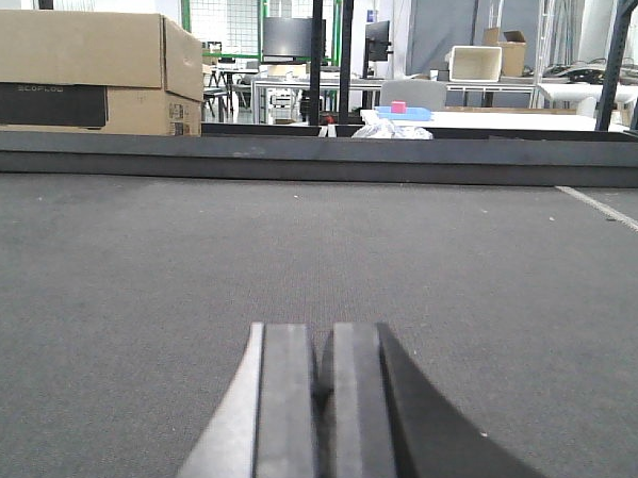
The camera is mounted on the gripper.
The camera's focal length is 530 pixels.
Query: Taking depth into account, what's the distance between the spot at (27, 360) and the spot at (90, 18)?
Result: I get 70.3 cm.
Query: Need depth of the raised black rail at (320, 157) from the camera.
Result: 95.6 cm from the camera.
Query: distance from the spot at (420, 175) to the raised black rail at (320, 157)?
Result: They're about 18.9 cm apart.
